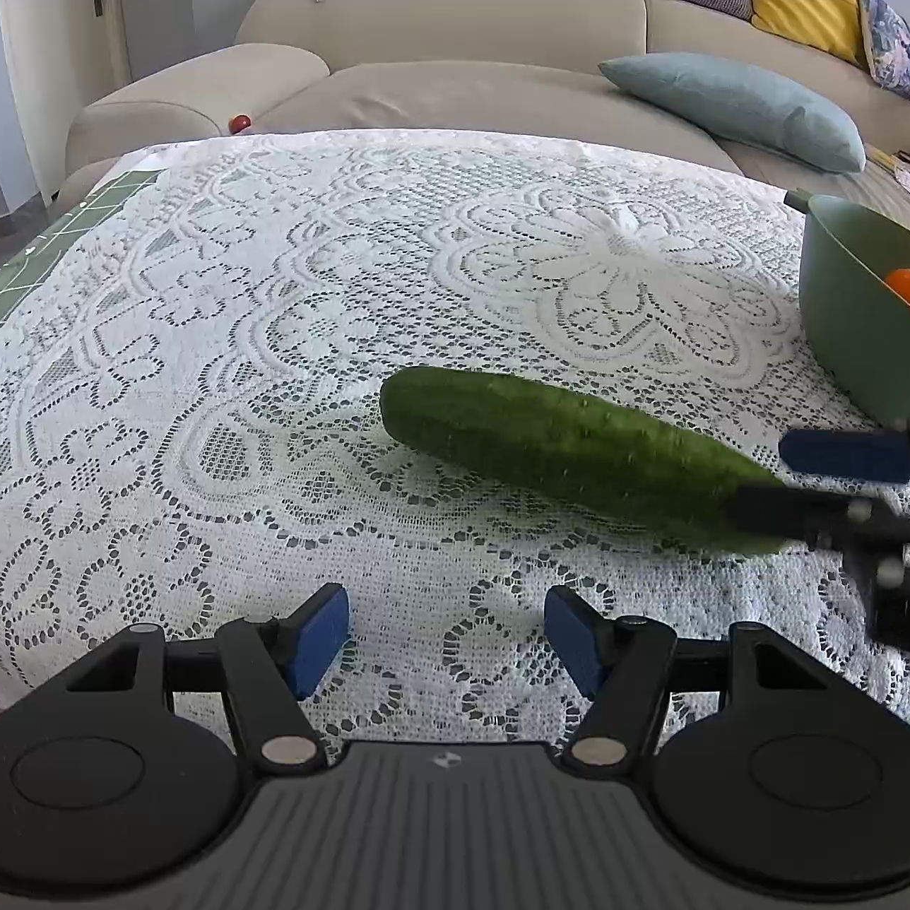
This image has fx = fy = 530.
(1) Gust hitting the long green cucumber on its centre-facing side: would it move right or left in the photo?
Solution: right
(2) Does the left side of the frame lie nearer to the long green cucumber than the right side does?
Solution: no
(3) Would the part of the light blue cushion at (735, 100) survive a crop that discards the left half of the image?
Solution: yes
